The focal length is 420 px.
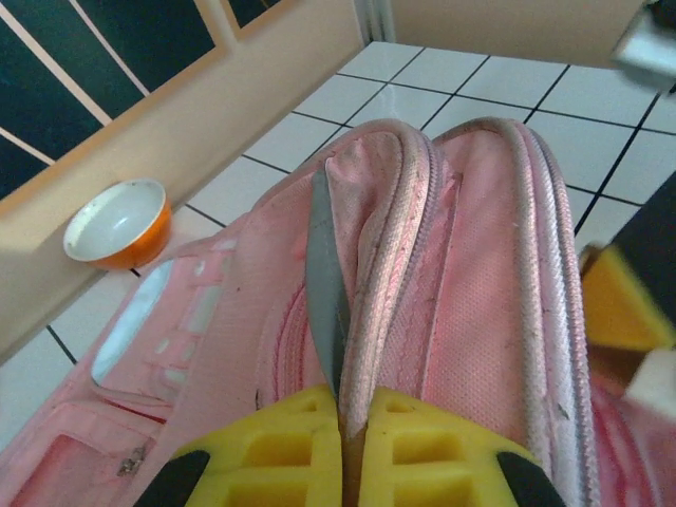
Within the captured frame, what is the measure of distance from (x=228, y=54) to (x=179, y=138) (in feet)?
0.414

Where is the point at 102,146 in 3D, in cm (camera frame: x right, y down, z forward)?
(-25.8, -12.1, 45.9)

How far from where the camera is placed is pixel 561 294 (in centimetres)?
9.1

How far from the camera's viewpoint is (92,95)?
0.436 m

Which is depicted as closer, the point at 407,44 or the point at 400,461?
the point at 400,461

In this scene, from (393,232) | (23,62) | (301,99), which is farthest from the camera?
(301,99)

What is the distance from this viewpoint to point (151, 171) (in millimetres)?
507

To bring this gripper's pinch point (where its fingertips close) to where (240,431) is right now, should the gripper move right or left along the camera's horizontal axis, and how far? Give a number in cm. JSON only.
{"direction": "left", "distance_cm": 1.8}

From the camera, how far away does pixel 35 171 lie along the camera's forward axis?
0.421 metres

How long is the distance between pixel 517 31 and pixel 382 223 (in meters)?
0.586

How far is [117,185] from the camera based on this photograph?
18.74 inches

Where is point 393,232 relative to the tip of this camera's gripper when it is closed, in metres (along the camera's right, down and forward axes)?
(0.011, -0.039, 0.000)

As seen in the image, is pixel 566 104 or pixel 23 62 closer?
pixel 23 62

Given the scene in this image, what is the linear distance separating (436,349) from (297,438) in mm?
41

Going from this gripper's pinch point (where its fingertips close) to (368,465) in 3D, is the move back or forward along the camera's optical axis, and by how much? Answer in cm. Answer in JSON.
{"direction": "back", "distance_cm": 3.3}

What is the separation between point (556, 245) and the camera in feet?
0.318

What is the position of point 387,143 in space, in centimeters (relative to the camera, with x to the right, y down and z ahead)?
(1.5, -3.3, 12.1)

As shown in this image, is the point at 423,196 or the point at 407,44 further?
the point at 407,44

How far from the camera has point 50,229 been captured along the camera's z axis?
449mm

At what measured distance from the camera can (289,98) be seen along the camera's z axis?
0.625 metres

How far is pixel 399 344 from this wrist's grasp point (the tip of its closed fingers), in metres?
0.020

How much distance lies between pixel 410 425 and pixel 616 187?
387 mm

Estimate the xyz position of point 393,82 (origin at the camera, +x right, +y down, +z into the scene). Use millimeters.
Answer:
(78, -235, 567)

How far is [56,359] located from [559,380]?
0.468 metres

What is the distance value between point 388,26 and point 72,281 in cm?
58.9

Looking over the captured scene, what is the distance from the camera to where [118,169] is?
48.0 cm

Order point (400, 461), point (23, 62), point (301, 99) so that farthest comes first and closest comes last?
1. point (301, 99)
2. point (23, 62)
3. point (400, 461)
